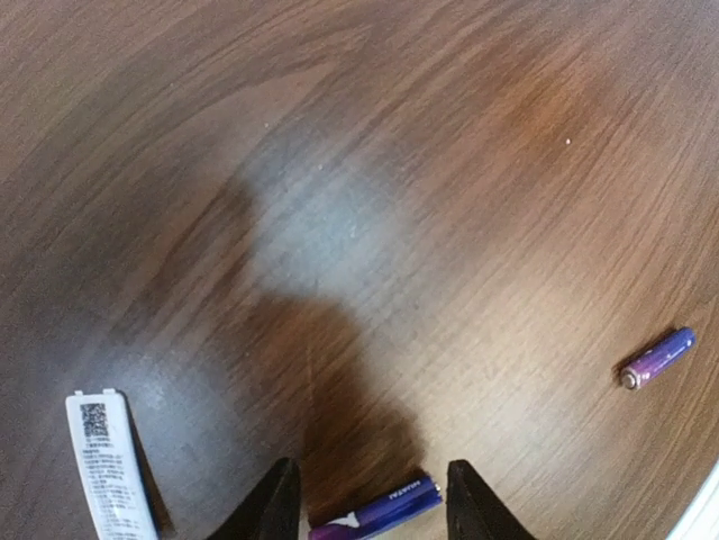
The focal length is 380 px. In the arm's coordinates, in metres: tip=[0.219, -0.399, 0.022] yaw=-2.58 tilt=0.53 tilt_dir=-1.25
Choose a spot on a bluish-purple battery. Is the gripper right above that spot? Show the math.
Bluish-purple battery: at (667, 351)
Going straight down, the gripper lands at: (367, 459)
Offset right in the image ≈ 0.120 m
Offset up in the image ≈ 0.029 m
Image right, in the arm's axes = (cos(yaw), sin(yaw)) = (cos(-2.58), sin(-2.58)) = (-0.846, -0.533)
Image up, in the arm's axes = (-sin(yaw), cos(yaw)) = (0.533, -0.846)
Move = offset right × image right + offset up × image up = 0.120 × (-0.846, -0.533) + 0.029 × (0.533, -0.846) = (-0.086, -0.088) m
New position = tip + move = (0.219, -0.399) + (-0.086, -0.088) = (0.133, -0.487) m
Distance to move = √((-0.086)² + (-0.088)²) = 0.123 m
Lined up (within 0.02 m)? 0.123 ≥ 0.02, so no
